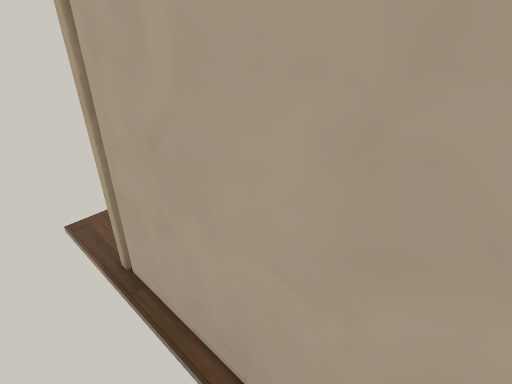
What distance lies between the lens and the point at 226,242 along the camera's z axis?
95.1 centimetres

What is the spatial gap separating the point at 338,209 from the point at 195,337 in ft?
3.882

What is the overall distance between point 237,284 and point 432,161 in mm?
738

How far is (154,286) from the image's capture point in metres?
1.612

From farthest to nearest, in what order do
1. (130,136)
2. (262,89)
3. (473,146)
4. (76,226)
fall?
1. (76,226)
2. (130,136)
3. (262,89)
4. (473,146)

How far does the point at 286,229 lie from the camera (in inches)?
29.12

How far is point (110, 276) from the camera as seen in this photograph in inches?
69.02

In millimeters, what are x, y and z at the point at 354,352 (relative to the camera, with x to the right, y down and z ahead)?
(249, 405, 737)

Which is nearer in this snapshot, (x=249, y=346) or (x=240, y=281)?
(x=240, y=281)

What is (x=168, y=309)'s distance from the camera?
62.17 inches

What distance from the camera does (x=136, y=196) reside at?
51.86 inches

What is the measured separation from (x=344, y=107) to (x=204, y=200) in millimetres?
565

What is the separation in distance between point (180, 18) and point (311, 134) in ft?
1.477

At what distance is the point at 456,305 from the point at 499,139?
300 mm

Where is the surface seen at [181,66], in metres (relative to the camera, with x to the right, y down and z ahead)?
(-0.200, -0.336, 0.782)

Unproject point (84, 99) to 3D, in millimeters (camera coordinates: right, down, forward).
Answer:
(-744, -401, 1266)

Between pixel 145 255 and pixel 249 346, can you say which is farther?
pixel 145 255

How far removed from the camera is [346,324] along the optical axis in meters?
0.720

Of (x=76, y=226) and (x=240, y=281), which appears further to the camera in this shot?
(x=76, y=226)

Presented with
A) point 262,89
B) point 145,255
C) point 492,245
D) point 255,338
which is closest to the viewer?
point 492,245

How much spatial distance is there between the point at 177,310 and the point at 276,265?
919mm

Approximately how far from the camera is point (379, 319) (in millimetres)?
645

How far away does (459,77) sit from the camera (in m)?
0.400
